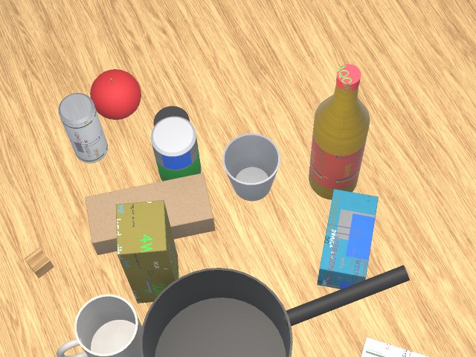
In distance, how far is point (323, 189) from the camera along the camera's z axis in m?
1.364

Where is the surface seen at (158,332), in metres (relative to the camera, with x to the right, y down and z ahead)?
(-0.113, 0.217, 1.279)

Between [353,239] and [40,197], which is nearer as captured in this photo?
[353,239]

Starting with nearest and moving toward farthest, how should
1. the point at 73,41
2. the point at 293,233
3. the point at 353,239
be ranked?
the point at 353,239 < the point at 293,233 < the point at 73,41

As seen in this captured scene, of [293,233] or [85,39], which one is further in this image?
[85,39]

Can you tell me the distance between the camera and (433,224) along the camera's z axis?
1368 mm

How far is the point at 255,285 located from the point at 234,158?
0.743ft

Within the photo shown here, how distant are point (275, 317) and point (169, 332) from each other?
6.15 inches

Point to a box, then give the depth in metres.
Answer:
(178, 201), 1.340 metres

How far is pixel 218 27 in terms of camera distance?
5.031ft

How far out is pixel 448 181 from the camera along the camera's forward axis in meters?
1.397

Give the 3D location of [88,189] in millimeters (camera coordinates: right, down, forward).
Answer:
(-232, 17, 1410)

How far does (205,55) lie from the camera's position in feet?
4.955

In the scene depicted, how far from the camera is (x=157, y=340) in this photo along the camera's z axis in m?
1.289

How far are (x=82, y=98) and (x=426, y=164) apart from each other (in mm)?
538

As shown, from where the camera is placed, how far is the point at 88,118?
4.312 feet

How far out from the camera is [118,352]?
3.880 feet

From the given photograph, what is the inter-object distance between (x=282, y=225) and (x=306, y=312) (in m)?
0.211
